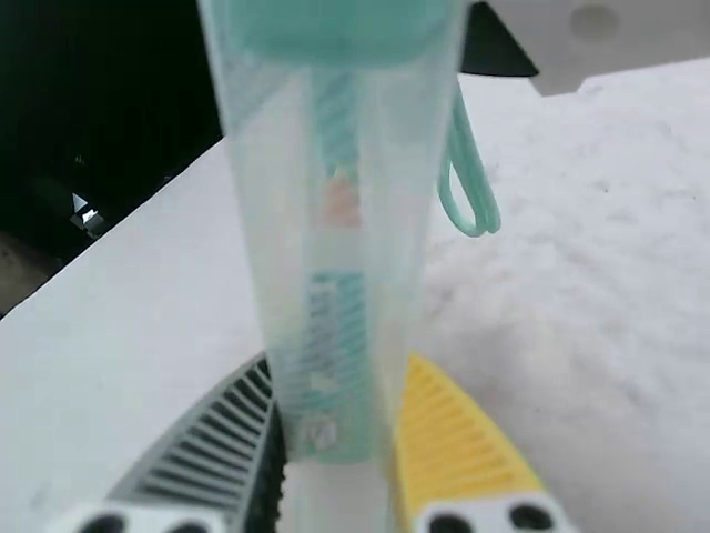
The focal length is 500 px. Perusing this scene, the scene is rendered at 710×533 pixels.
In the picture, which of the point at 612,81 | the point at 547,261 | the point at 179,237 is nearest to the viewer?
the point at 547,261

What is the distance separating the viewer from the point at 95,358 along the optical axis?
38.4 centimetres

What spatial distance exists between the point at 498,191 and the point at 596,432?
15.1 cm

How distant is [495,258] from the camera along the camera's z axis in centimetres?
27.6

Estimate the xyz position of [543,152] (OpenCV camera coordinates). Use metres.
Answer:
(0.115, -0.069, 0.307)

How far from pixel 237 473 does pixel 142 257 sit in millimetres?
366

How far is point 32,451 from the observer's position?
351 mm

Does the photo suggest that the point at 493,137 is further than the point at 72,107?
No

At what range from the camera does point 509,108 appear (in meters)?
0.345

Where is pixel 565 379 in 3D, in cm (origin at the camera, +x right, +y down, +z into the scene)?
(9.2, 5.0, 22.1)

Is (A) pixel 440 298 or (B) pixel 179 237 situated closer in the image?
(A) pixel 440 298

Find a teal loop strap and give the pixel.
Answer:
(466, 189)

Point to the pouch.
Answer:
[334,222]

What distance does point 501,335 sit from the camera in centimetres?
24.6

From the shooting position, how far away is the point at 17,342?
17.64 inches

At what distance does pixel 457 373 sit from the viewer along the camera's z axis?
24.4cm

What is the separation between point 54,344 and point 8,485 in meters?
0.117

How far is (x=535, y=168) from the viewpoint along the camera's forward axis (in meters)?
0.302

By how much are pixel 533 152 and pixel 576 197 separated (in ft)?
0.159
